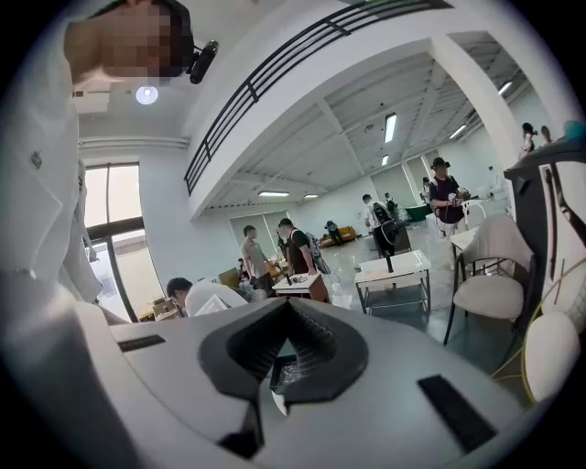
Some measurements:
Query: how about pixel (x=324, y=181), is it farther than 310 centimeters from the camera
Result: Yep.
